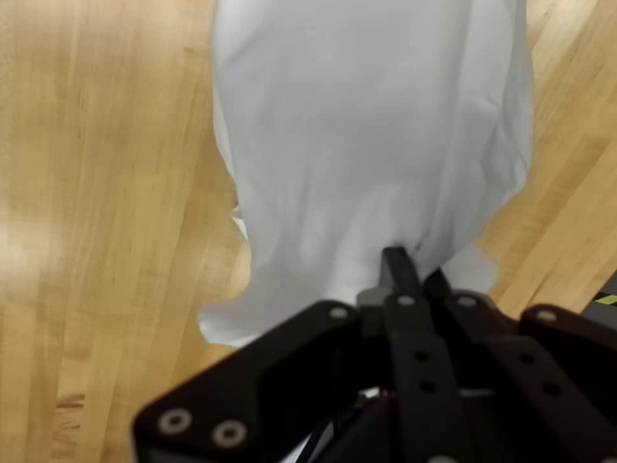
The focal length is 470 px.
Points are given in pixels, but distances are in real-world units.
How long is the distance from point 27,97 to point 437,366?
1.155 ft

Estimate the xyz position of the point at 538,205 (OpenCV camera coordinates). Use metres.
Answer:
(0.201, -0.023, 0.403)

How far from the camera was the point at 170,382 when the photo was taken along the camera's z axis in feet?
1.61

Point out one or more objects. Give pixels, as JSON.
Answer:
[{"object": "cloth", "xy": [352, 129]}]

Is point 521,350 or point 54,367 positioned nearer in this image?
point 521,350

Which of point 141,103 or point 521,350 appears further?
point 141,103

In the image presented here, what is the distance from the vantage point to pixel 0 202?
1.241 feet

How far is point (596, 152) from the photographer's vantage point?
1.245 feet

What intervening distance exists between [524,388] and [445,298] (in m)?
0.04

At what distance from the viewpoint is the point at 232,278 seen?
42.6 centimetres

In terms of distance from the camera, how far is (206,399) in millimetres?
89

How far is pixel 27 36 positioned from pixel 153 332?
0.27m

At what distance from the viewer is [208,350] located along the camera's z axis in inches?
18.50

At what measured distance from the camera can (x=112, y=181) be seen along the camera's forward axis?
374 millimetres

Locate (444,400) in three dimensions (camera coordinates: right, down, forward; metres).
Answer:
(0.024, 0.030, 0.082)

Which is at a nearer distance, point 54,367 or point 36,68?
point 36,68

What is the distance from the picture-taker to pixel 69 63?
1.073ft

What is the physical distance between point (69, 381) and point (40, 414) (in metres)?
0.06
